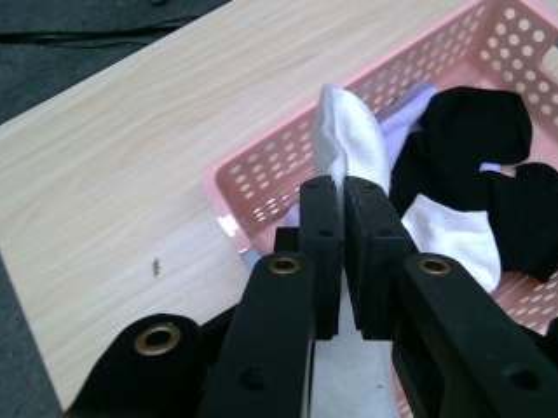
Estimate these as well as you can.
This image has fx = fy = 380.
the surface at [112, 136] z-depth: 38 cm
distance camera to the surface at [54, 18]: 131 cm
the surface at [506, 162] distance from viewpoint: 31 cm
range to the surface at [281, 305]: 6 cm
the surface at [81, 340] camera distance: 32 cm
